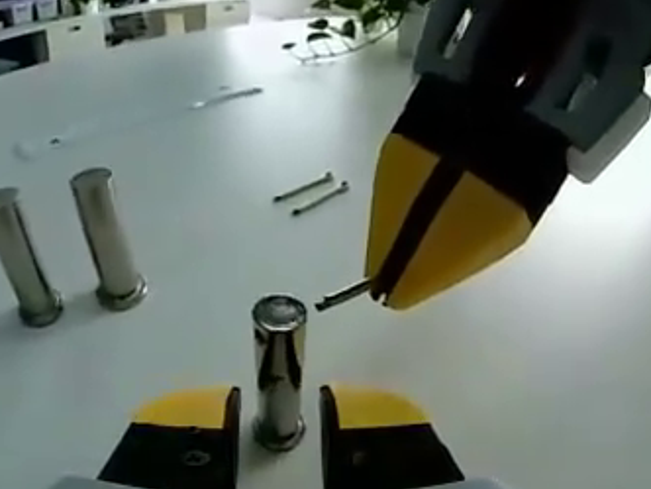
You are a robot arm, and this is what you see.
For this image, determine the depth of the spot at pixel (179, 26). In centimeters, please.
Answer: 299.3 cm
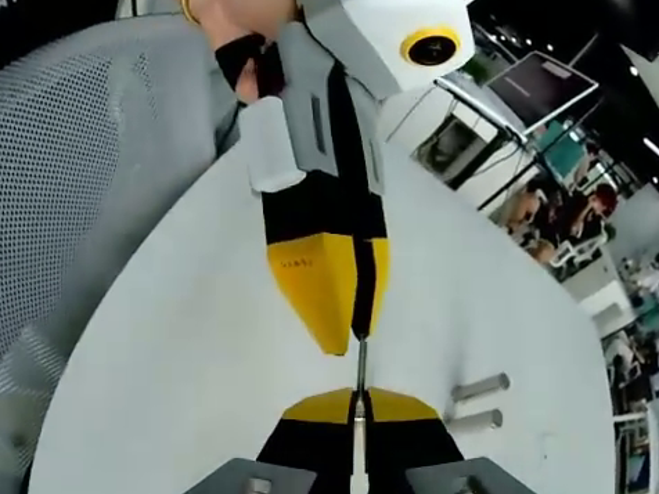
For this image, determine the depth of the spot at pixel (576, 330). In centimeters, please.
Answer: 56.3 cm
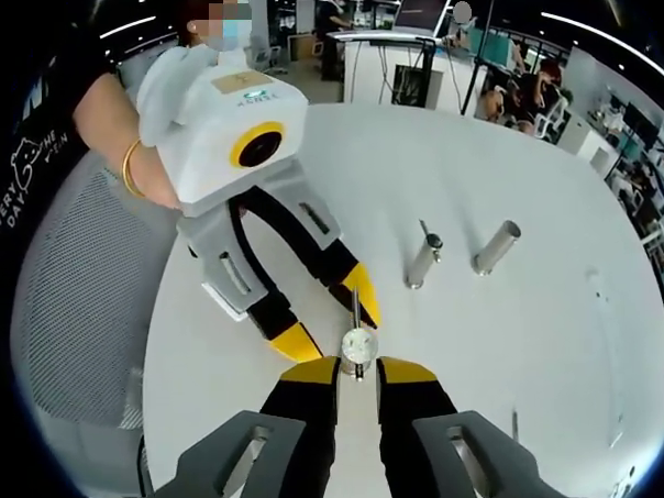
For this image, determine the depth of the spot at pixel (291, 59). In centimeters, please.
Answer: 345.8 cm
